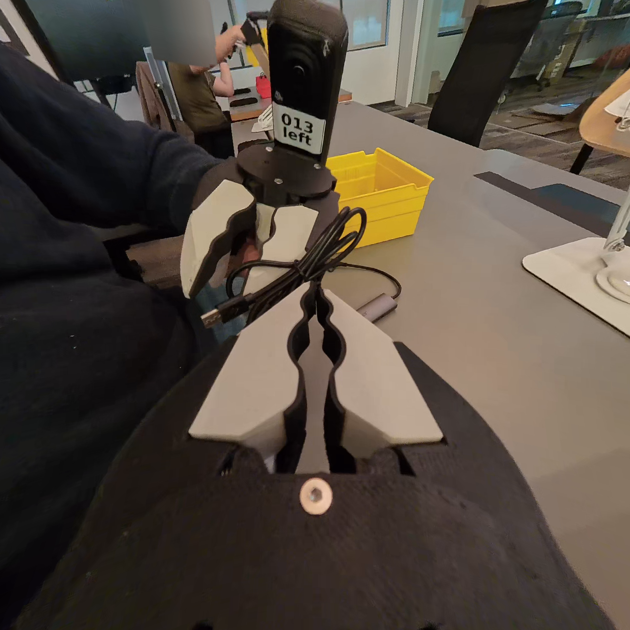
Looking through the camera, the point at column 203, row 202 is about 16 centimeters away.
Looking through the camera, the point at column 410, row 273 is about 43 centimeters away.
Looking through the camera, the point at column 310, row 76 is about 16 centimeters away.
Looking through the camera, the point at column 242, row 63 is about 361 centimeters away.
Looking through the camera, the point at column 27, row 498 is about 17 centimeters away.
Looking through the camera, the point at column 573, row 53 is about 396 centimeters away.
